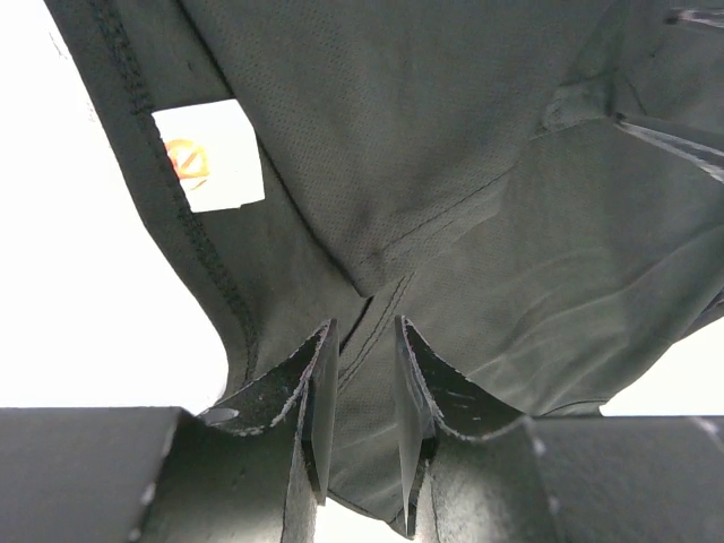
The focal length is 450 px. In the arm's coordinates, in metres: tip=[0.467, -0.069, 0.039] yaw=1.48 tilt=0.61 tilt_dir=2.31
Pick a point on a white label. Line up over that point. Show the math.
White label: at (209, 153)
Going straight down, the gripper lands at: (333, 293)
Offset right in the image: about -0.038 m
Offset up in the image: about 0.057 m
Image right, in the arm's axes = (cos(yaw), sin(yaw)) = (cos(1.48), sin(1.48)) = (0.091, 0.996)
Image up, in the arm's axes = (-sin(yaw), cos(yaw)) = (-0.996, 0.091)
Move = offset right * image right + offset up * image up = -0.038 * (0.091, 0.996) + 0.057 * (-0.996, 0.091) = (-0.060, -0.033) m
New position = tip + move = (0.467, -0.069) + (-0.060, -0.033) = (0.407, -0.102) m
Distance to move = sqrt((-0.060)^2 + (-0.033)^2) = 0.068 m
Lined up to begin with (within 0.02 m)? 0.068 >= 0.02, so no
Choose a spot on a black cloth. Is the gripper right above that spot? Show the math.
Black cloth: at (453, 136)
Going straight down, the gripper lands at: (333, 293)
Offset right in the image: about 0.048 m
Offset up in the image: about 0.056 m
Image right, in the arm's axes = (cos(yaw), sin(yaw)) = (cos(1.48), sin(1.48)) = (0.091, 0.996)
Image up, in the arm's axes = (-sin(yaw), cos(yaw)) = (-0.996, 0.091)
Move = offset right * image right + offset up * image up = 0.048 * (0.091, 0.996) + 0.056 * (-0.996, 0.091) = (-0.051, 0.053) m
New position = tip + move = (0.467, -0.069) + (-0.051, 0.053) = (0.416, -0.016) m
Distance to move = sqrt((-0.051)^2 + 0.053^2) = 0.074 m
Lined up (within 0.02 m)? 0.074 >= 0.02, so no
